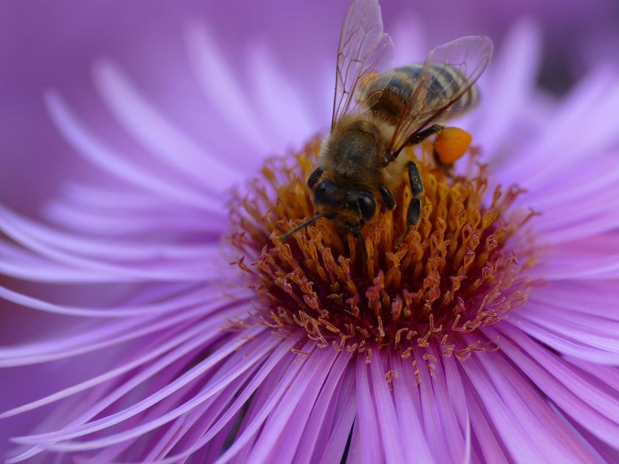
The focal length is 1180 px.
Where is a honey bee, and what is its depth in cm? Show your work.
Position in the image: (389, 119)
Opposite edges: (338, 230), (449, 42)
Span in the image = sqrt((449 - 338)^2 + (230 - 42)^2) = 218 px
True span: about 1.2 cm
Distance = focal length * true span / span in the image = 1180 * 1.2 / 218 = 6.5 cm
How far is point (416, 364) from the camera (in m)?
0.06
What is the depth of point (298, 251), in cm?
7.1
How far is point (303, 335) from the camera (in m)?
0.07
